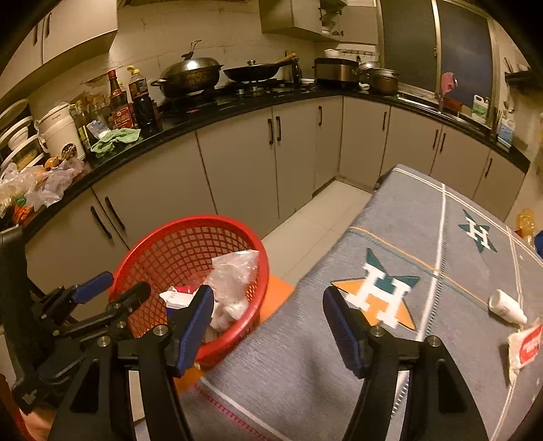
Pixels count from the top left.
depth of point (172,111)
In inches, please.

30

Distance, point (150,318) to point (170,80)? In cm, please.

89

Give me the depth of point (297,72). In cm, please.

123

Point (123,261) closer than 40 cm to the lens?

Yep.

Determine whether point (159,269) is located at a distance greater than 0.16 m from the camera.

Yep.

